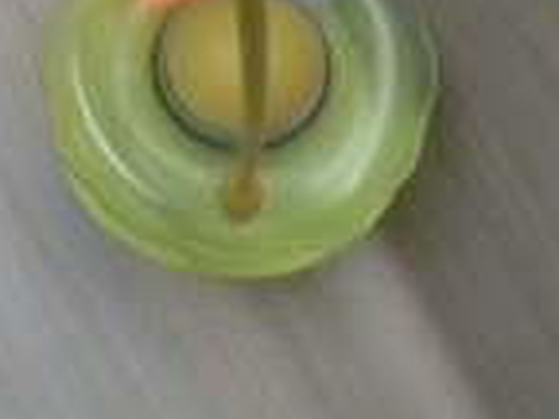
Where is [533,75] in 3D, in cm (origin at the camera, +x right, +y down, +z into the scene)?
(7.2, -3.8, 23.7)

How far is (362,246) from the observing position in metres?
0.23

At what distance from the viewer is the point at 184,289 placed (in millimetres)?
226

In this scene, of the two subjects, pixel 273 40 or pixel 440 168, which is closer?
pixel 273 40

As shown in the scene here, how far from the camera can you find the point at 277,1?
0.577 ft

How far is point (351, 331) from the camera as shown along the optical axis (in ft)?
0.74

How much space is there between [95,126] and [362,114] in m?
0.06

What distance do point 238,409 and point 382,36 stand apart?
10.5cm

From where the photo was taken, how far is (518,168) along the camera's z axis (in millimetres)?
234

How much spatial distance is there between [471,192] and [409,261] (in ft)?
0.09

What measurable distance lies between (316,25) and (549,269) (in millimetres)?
102

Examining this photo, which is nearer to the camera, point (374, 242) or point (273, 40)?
point (273, 40)

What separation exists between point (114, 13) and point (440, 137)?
0.329ft

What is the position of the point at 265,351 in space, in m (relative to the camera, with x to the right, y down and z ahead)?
(-0.003, 0.038, 0.225)

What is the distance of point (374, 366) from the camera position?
0.23 meters

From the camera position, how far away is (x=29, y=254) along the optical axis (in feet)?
0.74

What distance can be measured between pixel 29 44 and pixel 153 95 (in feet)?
0.24

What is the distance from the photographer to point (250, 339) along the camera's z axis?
8.87 inches

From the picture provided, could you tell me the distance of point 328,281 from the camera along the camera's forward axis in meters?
0.23

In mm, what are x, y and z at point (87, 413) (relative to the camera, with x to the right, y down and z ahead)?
(-50, 54, 221)
